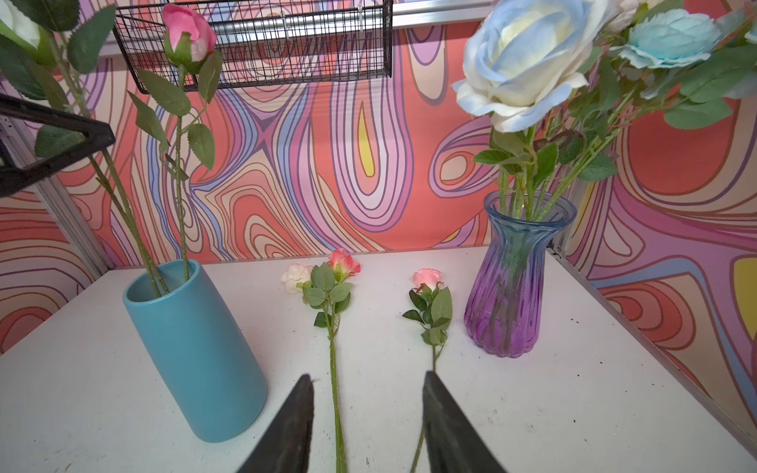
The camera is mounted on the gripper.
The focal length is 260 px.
Operator: Give me the fingertip distance to the blue vase at [192, 339]. A rough figure will do.
Robot: 25 cm in a straight line.
